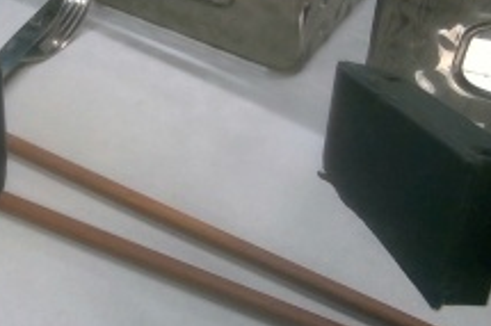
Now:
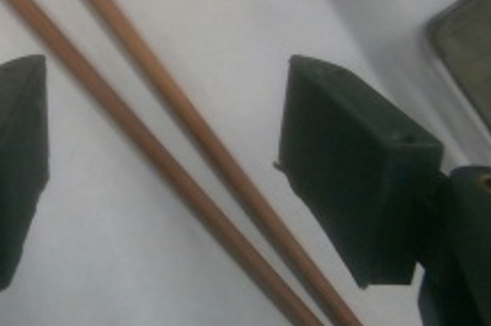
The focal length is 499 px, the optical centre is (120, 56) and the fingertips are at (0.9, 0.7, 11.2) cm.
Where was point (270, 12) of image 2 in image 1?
[245, 142]
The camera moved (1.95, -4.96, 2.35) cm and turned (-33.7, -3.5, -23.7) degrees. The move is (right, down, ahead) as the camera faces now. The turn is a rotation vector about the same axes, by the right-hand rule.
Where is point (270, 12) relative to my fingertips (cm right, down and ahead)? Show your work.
Same point in image 1: (245, 142)
Lens distortion: small
Corrected for the turn = (245, 142) rotated by (33.7, 3.5, 23.7) degrees = (300, -101)
Parallax in y = -101 − 12 = -113 px
Pixels from centre = -101 − 56 = -157 px
Depth = (focal length × move down − pixels from centre × move ahead) ÷ parallax = (499 × (-4.96) − (-157) × 2.35) ÷ (-113) = (-2475.04 − (-368.95)) ÷ (-113) = -2106.09 ÷ (-113) = 18.6 cm
Right of the camera = (x − centre x) × depth ÷ focal length = (270 − 120) × 18.6 ÷ 499 = 5.6 cm
Down from the camera = (y − centre y) × depth ÷ focal length = (12 − 56) × 18.6 ÷ 499 = -1.6 cm
Offset = (right, down, depth) − fingertips = (5.6, -1.6, 18.6) − (0.9, 0.7, 11.2) = (4.7, -2.3, 7.4) cm
If I closed now, would that point be between the fingertips? no
